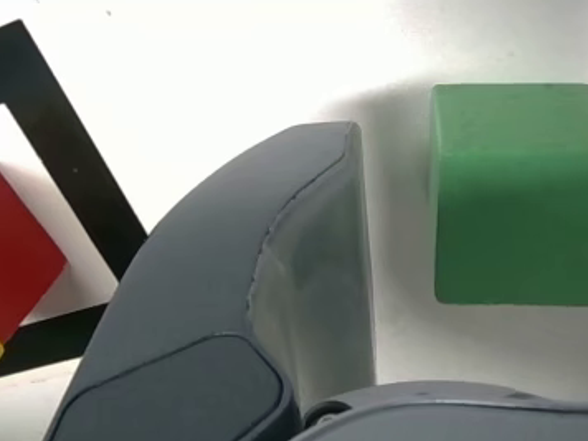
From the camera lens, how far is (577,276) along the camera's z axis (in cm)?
13.6

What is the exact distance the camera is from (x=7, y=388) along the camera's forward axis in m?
0.245

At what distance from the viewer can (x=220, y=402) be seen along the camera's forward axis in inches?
2.75

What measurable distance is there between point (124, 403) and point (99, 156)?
0.128 metres

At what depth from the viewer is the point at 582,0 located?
145 mm

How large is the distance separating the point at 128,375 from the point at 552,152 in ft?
0.297

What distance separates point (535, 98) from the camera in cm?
14.8

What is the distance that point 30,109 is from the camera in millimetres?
184

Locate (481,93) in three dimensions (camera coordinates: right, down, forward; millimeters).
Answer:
(46, -31, 153)

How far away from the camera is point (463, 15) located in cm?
15.2

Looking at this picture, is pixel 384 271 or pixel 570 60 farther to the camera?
pixel 384 271

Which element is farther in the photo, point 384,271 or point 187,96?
point 384,271

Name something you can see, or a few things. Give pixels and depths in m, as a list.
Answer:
- green cube (531, 194): 0.127 m

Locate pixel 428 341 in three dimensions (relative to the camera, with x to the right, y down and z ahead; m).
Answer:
(0.043, 0.039, 0.206)

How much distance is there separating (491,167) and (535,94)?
0.037 m

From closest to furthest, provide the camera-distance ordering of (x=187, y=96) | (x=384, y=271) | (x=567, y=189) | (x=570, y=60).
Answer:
(x=567, y=189), (x=570, y=60), (x=187, y=96), (x=384, y=271)

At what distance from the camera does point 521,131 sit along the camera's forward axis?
0.133 meters

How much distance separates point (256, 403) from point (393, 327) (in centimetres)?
14.1
